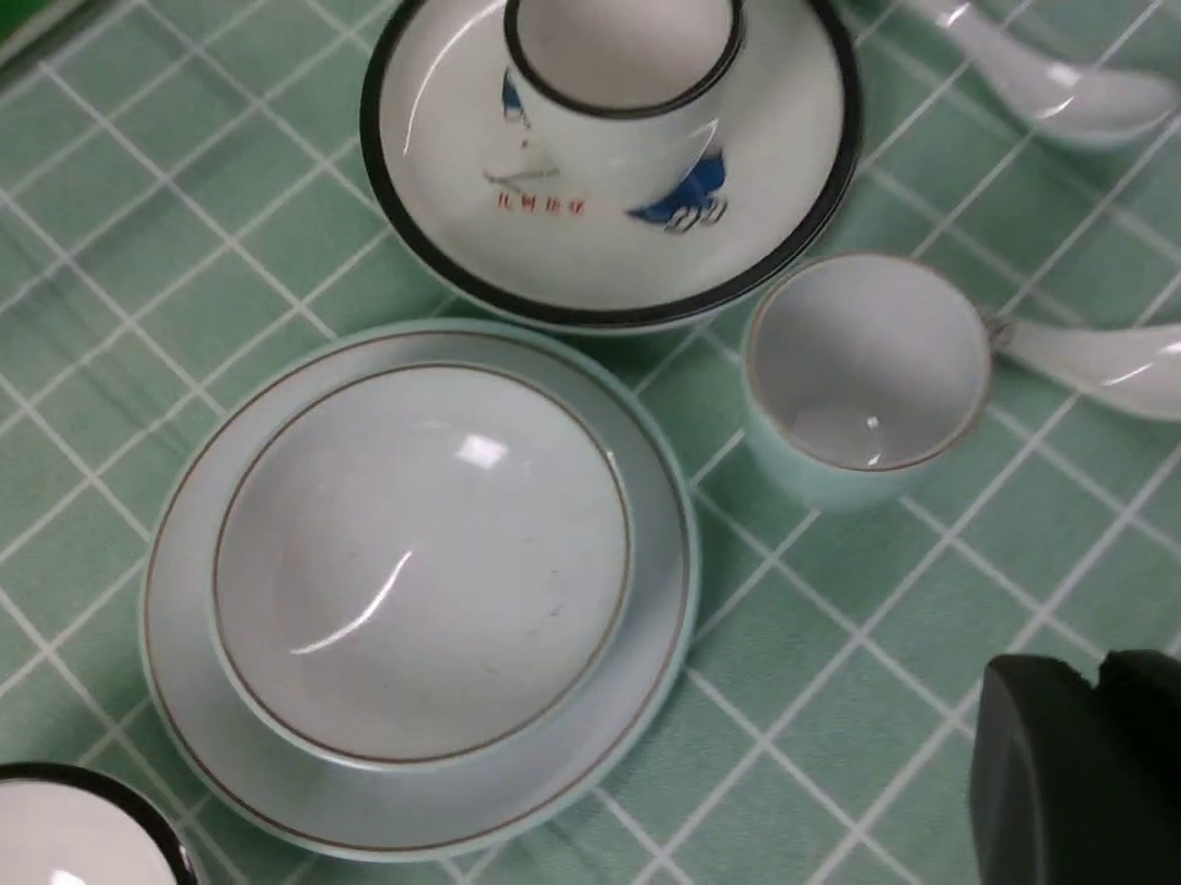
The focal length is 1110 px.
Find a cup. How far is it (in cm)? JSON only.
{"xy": [619, 59], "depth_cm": 37.2}
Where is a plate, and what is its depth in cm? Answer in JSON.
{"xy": [433, 813], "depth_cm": 34.4}
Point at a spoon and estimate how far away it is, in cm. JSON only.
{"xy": [1171, 373], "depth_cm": 39.4}
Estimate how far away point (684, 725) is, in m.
0.368
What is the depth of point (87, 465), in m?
0.400
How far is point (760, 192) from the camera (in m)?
0.425
